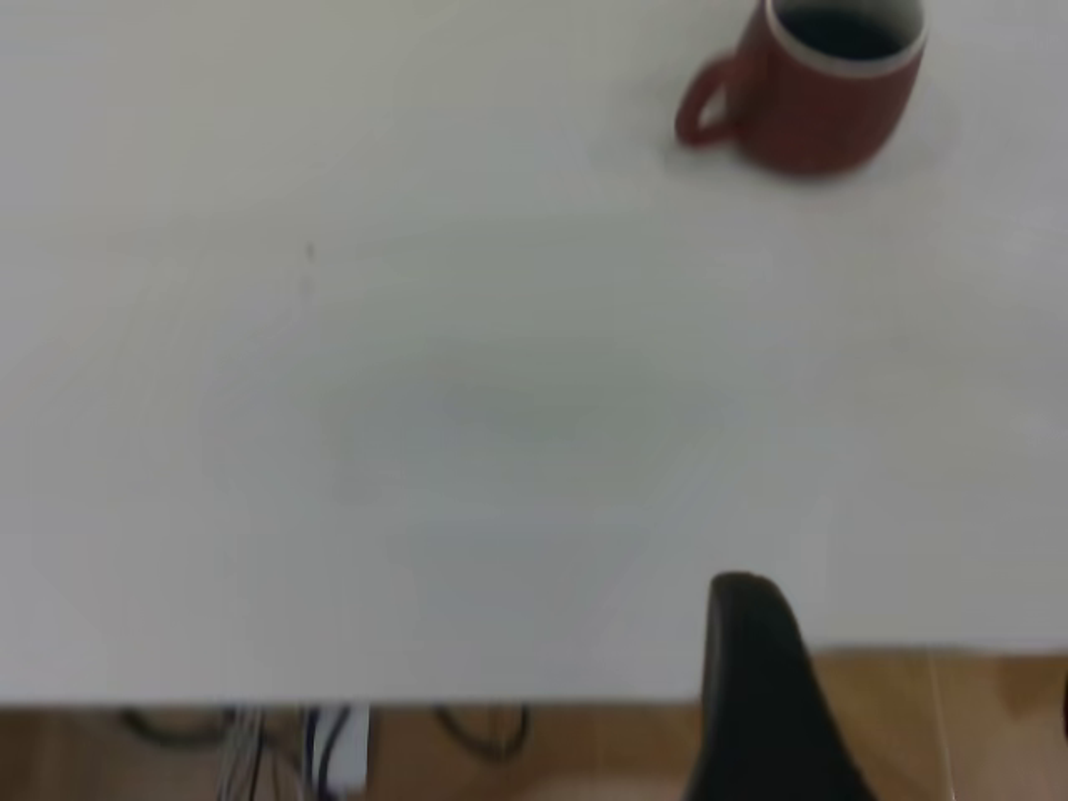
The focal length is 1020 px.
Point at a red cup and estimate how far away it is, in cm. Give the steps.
Position in the image: (818, 84)
Endpoints: (690, 88), (913, 88)
Apparent size = 913 − 690 = 223 px
Actual size ≈ 10.7 cm
Distance = focal length × actual size ÷ apparent size = 1020 × 10.7 ÷ 223 = 48.9 cm
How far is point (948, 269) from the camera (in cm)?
52.3
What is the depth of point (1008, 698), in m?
1.322
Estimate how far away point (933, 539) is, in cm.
47.0
